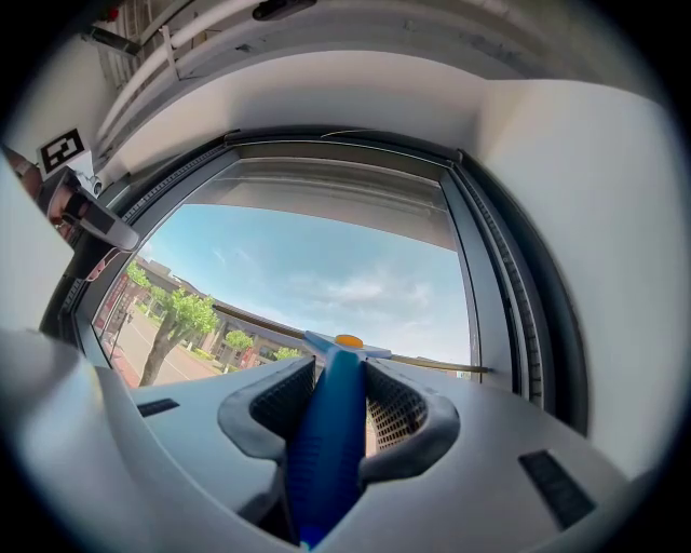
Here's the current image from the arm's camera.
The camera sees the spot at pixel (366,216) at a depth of forty-six centimetres.
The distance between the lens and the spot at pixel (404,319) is thirty centimetres.
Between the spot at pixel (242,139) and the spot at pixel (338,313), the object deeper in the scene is the spot at pixel (242,139).
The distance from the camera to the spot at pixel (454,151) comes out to thirty-five centimetres.
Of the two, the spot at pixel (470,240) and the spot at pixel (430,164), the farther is the spot at pixel (430,164).
